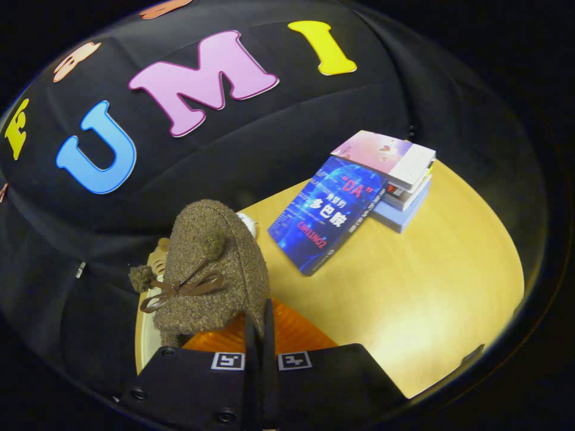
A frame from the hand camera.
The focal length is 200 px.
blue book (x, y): [329, 216]
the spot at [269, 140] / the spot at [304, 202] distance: 0.274 m
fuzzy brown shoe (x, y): [209, 269]
